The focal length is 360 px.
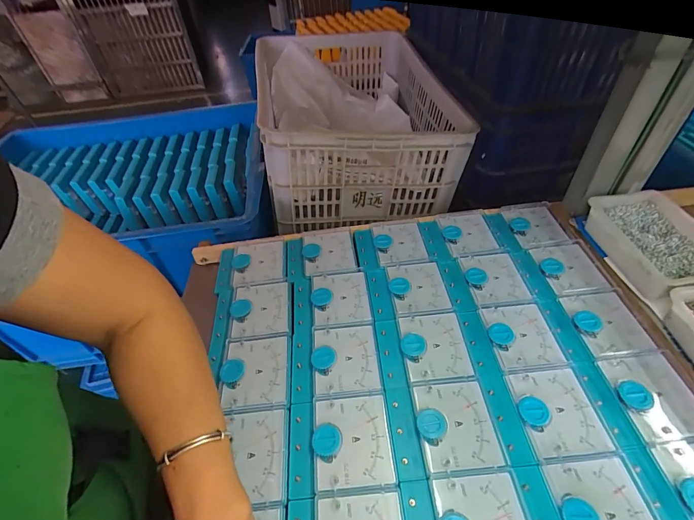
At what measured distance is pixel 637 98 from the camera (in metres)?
0.460

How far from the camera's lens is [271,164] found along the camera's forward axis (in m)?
0.679

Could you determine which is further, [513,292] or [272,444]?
[513,292]

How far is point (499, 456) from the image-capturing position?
1.229 ft

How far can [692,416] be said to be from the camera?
38.5cm

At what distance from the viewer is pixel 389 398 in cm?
42.6

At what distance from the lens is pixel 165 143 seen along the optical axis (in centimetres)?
102.2

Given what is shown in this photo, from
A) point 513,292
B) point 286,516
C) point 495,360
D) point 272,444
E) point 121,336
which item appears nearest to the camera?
point 121,336

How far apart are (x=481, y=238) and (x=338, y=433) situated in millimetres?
373

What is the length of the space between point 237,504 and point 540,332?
0.395 metres

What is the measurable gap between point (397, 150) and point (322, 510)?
56.3 cm

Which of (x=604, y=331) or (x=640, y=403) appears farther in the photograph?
(x=604, y=331)

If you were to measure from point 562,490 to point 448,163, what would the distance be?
553 millimetres

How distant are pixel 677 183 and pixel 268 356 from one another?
2.613 feet

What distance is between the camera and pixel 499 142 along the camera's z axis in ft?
2.208

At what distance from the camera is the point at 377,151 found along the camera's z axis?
667mm

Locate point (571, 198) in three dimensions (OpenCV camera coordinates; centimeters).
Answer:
(37.2, -10.2, 59.5)

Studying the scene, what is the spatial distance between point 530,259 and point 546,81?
29.4 cm

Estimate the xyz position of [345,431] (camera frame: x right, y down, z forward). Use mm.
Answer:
(-1, 190, 398)

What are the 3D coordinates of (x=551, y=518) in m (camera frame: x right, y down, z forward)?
(0.192, 0.243, 0.338)

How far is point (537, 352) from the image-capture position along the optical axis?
1.461ft

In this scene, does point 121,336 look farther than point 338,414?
No

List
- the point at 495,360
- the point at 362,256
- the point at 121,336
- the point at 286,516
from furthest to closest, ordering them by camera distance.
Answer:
1. the point at 362,256
2. the point at 495,360
3. the point at 286,516
4. the point at 121,336
